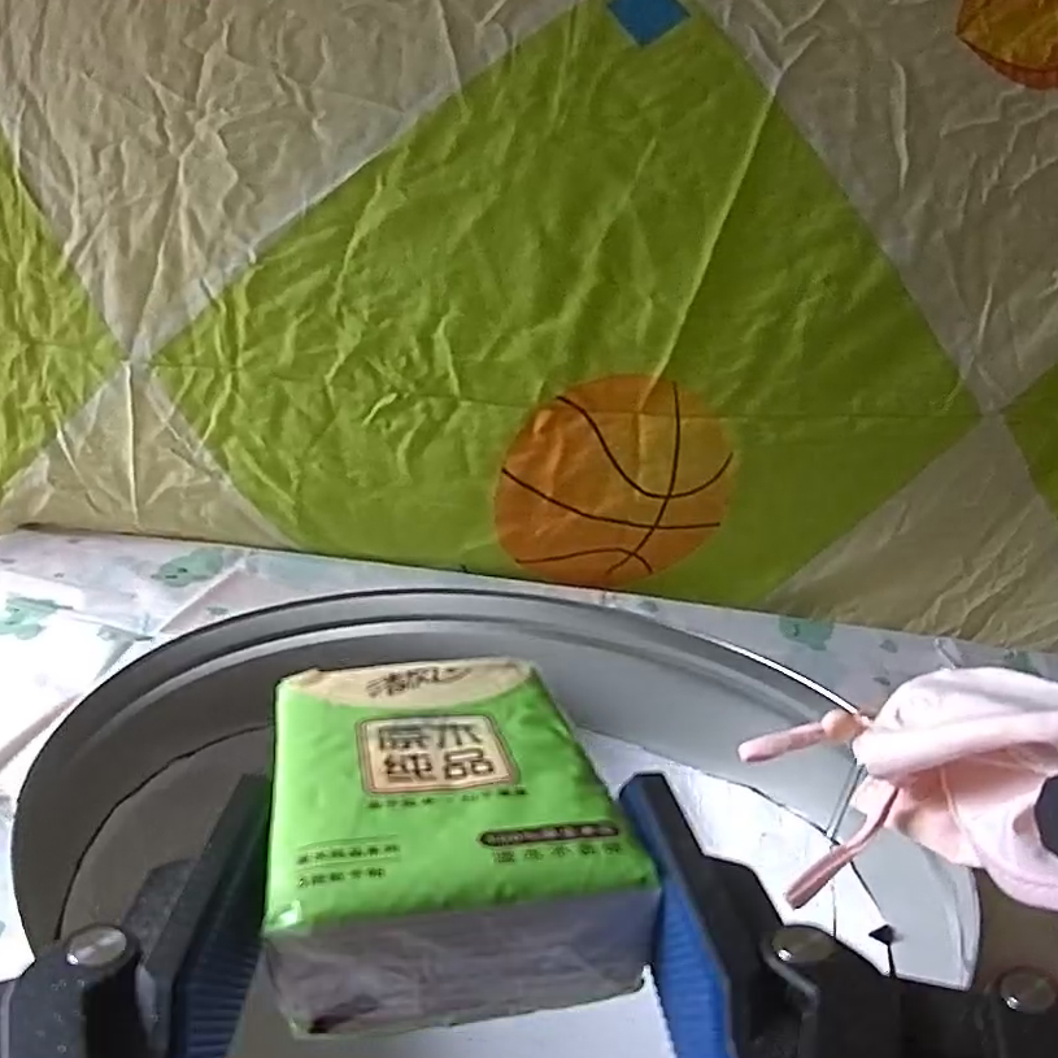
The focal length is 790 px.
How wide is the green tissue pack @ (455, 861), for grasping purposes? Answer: Close to 4.7 centimetres.
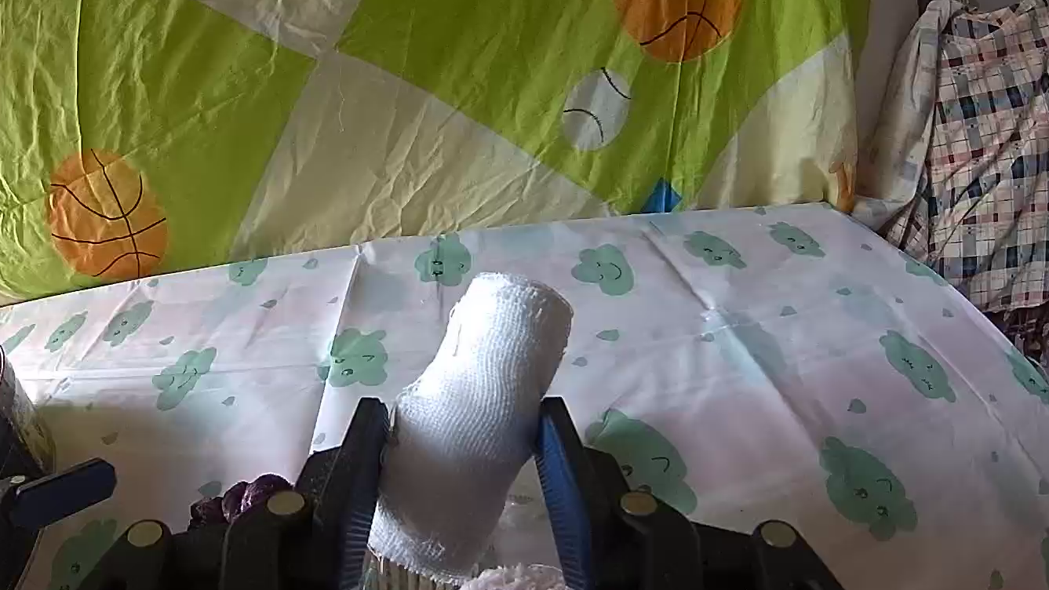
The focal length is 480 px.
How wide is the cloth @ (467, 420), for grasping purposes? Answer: Close to 3.3 centimetres.
